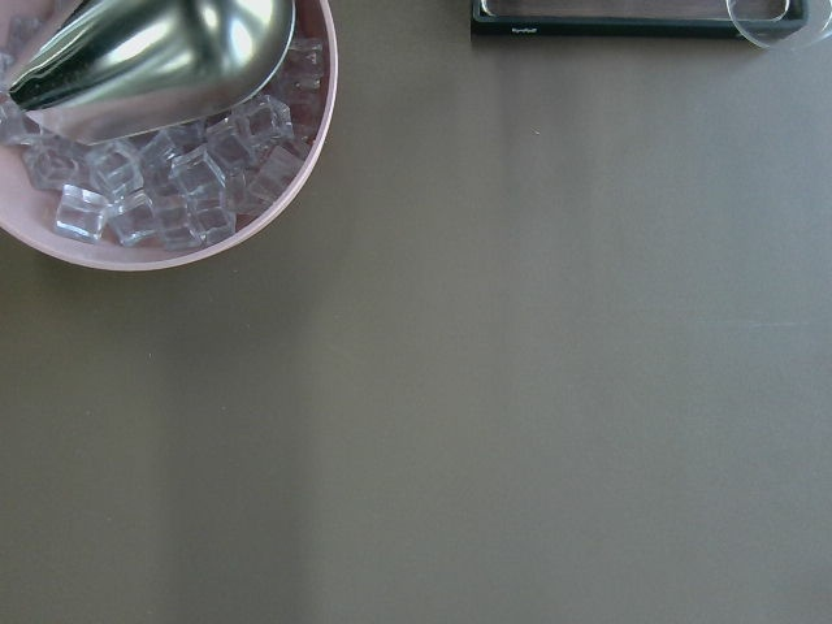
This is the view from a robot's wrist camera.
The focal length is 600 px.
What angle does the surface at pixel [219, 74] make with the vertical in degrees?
49°.
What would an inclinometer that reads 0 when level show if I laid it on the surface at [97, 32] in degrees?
18°.
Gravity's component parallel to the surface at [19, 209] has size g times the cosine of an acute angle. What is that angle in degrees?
11°.
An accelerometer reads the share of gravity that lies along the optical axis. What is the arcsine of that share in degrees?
89°.
